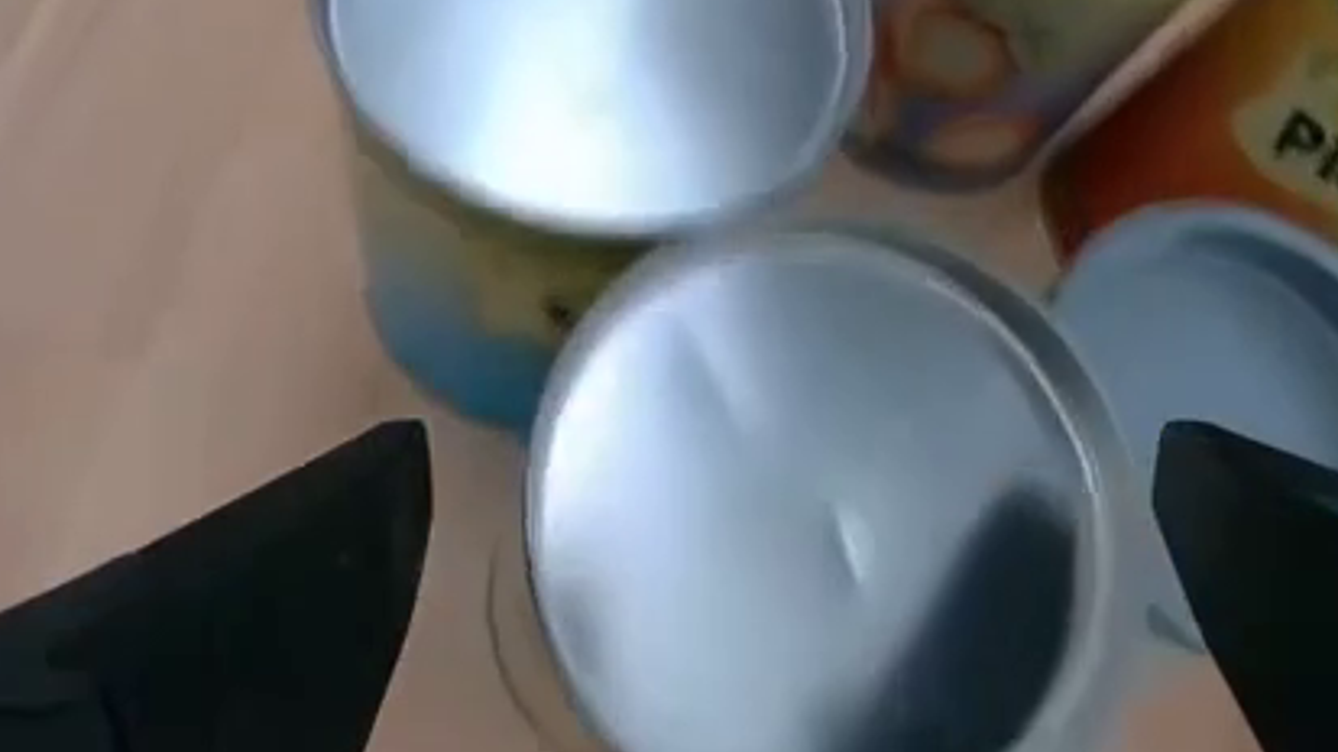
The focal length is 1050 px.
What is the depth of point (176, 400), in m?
0.19
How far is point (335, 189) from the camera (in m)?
0.21
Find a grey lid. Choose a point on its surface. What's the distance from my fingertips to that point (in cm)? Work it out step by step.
Where the fingertips would meet: at (813, 459), depth ≈ 10.9 cm
Grey lid: at (594, 1), depth ≈ 13.1 cm
Ahead = object depth − fingertip depth = 13.1 − 10.9 = 2.2 cm
Right of the fingertips ≈ -2.5 cm
Down from the fingertips ≈ -5.3 cm
Distance = √(ahead² + right² + down²) = √(2.2² + (-2.5)² + (-5.3)²) = 6.3 cm
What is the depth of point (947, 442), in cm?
11.3
